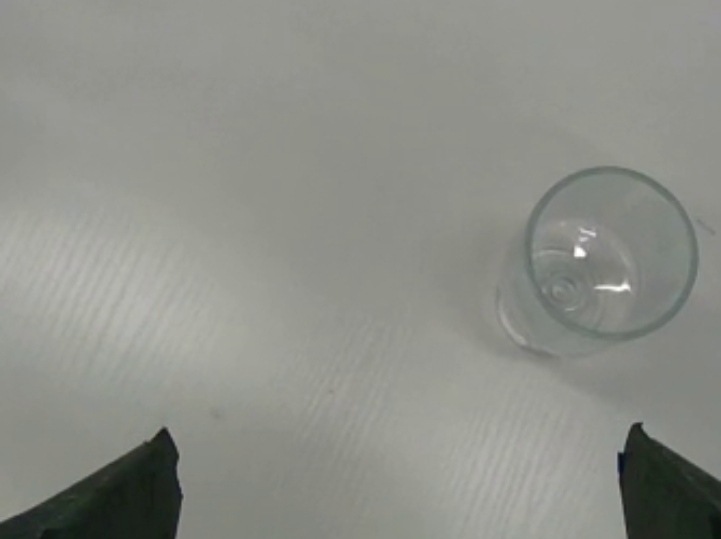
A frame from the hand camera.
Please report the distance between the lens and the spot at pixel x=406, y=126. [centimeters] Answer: 44.7 cm
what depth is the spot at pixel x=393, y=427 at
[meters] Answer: 0.414 m
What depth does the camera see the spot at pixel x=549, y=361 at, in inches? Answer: 16.5 in
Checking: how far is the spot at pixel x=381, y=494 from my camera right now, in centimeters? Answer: 40.7 cm
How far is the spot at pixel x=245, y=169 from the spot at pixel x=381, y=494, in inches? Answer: 7.0 in
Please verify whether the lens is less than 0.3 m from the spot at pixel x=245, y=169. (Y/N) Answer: N
